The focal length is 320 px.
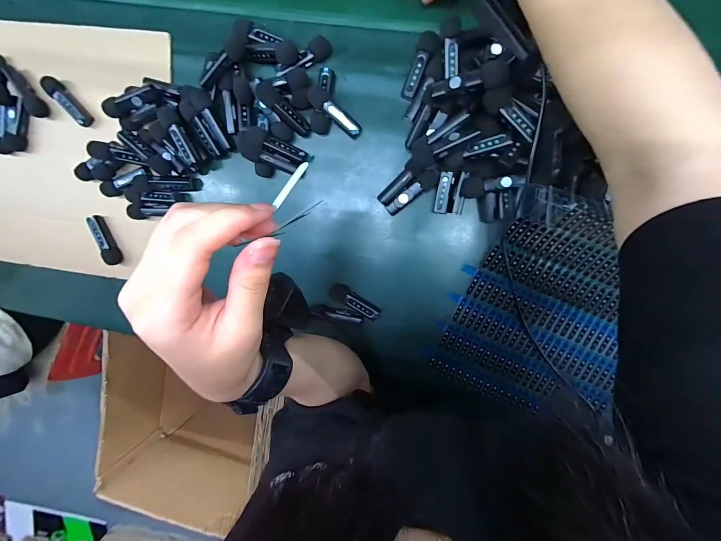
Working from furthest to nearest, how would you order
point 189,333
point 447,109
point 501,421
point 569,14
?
point 501,421 > point 447,109 > point 569,14 > point 189,333

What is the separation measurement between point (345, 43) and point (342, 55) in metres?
0.012

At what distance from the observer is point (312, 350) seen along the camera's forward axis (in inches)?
10.54

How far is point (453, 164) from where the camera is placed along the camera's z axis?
1.040 ft

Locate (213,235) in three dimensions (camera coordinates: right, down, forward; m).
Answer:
(-0.059, -0.014, 0.128)

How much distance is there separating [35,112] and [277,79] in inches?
12.43

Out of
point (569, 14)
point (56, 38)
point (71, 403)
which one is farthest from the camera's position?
point (71, 403)

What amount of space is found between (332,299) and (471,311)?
166 millimetres

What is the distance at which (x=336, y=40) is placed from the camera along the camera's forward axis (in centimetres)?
34.3

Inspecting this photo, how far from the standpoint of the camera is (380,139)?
14.09 inches

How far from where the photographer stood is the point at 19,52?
1.305ft

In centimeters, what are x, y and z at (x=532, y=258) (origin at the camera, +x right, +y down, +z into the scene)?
(18.6, -1.2, 34.4)

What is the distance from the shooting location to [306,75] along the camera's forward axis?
1.124 feet

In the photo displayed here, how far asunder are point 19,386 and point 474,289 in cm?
100.4

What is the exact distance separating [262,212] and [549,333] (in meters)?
0.358

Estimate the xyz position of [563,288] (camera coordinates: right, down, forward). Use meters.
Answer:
(0.226, 0.020, 0.353)

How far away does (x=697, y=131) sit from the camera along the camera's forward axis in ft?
0.500

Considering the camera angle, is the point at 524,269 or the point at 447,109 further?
the point at 524,269

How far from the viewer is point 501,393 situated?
1.257 feet

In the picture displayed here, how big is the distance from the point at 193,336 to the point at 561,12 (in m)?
0.270

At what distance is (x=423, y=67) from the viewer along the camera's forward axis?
0.326 m

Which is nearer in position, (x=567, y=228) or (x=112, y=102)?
(x=567, y=228)

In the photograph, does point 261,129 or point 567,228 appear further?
point 261,129
